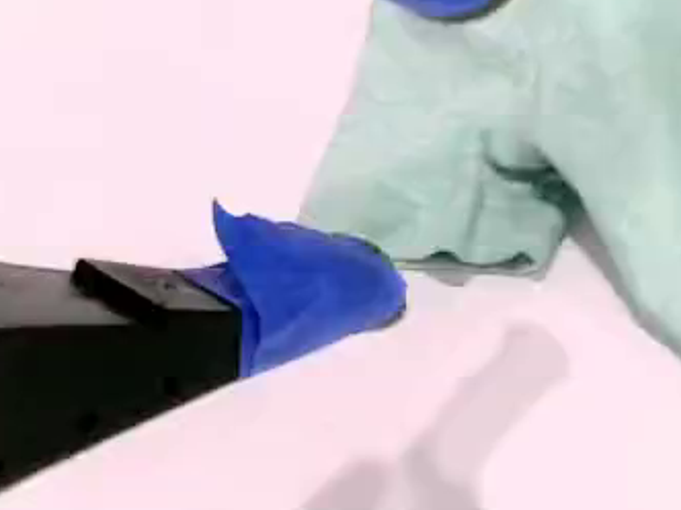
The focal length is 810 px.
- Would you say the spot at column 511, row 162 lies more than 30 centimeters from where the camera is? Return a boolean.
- false
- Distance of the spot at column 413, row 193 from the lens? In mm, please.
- 197 millimeters
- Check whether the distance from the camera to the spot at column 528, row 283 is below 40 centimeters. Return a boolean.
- true
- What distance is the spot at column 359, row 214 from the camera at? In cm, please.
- 20.3 centimeters
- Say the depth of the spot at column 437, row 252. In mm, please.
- 188 millimeters
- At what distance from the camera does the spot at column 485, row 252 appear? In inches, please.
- 7.1 inches
